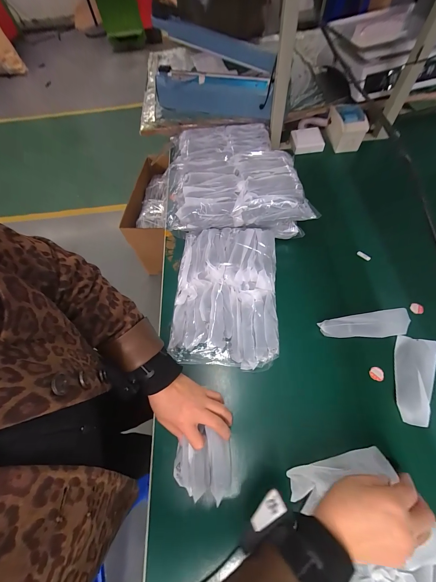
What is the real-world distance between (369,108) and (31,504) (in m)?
1.064

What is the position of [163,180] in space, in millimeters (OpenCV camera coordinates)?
(-296, -605, 1307)

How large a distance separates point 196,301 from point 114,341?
18.6 cm

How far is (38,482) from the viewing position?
17.6 centimetres

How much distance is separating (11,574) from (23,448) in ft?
0.221

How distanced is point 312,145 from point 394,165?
0.749 feet

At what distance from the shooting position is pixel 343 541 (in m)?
0.245

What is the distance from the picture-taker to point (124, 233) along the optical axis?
3.776ft

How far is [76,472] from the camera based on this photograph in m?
0.204

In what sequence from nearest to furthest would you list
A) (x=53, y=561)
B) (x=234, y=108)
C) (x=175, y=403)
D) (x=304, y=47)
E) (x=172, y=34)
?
1. (x=53, y=561)
2. (x=175, y=403)
3. (x=172, y=34)
4. (x=234, y=108)
5. (x=304, y=47)

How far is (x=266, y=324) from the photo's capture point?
0.458 meters

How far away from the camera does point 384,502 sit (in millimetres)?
259

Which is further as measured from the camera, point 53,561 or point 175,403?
point 175,403

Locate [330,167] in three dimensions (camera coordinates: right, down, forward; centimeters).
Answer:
(33.6, -36.7, 71.1)

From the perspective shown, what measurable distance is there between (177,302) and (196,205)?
0.697 feet

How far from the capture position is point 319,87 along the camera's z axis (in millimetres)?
727

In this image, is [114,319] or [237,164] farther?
[237,164]

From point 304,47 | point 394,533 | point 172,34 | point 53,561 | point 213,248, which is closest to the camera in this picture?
point 53,561

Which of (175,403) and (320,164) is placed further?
(320,164)

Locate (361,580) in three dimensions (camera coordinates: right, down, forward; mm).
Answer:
(165, 333, 275)

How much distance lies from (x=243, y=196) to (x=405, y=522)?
0.530 metres

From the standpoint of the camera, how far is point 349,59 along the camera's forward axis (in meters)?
0.602

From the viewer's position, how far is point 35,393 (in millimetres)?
186
